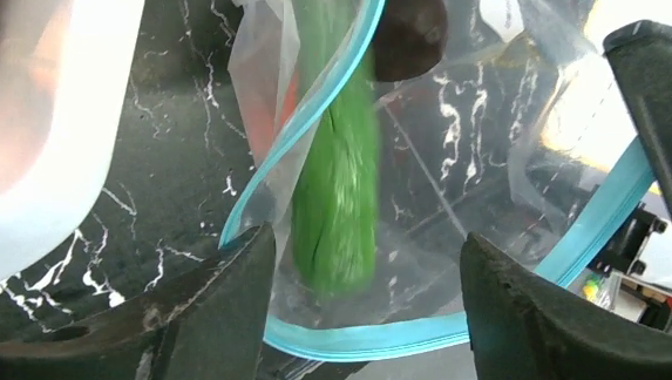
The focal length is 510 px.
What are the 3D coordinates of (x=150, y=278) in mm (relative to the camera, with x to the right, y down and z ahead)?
(-121, 58, 345)

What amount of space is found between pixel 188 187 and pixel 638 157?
0.867 feet

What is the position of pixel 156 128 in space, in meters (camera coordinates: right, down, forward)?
(-0.106, -0.037, 0.308)

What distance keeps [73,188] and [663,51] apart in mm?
162

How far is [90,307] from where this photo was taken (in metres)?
0.328

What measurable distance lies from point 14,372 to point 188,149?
0.286 meters

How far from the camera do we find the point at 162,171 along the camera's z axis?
1.051 ft

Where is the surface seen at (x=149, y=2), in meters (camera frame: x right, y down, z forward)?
(-0.101, -0.102, 0.277)

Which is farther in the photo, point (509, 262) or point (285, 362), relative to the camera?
point (285, 362)

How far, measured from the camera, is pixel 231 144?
34.1 cm

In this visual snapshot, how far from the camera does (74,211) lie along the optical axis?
0.150m

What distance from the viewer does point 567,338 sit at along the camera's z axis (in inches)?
2.55

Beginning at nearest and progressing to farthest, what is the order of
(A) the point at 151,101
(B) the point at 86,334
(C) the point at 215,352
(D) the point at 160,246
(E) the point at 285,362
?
(B) the point at 86,334 → (C) the point at 215,352 → (A) the point at 151,101 → (D) the point at 160,246 → (E) the point at 285,362

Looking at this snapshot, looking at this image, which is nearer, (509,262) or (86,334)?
(86,334)

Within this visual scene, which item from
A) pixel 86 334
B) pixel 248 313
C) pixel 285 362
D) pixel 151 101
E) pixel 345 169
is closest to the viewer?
pixel 86 334

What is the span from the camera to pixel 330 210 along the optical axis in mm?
143

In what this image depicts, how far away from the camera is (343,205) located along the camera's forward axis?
0.467 feet

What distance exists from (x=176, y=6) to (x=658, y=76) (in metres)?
0.249

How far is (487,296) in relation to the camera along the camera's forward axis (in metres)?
0.103

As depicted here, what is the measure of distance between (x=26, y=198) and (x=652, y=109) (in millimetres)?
171

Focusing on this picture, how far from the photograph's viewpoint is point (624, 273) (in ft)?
1.589
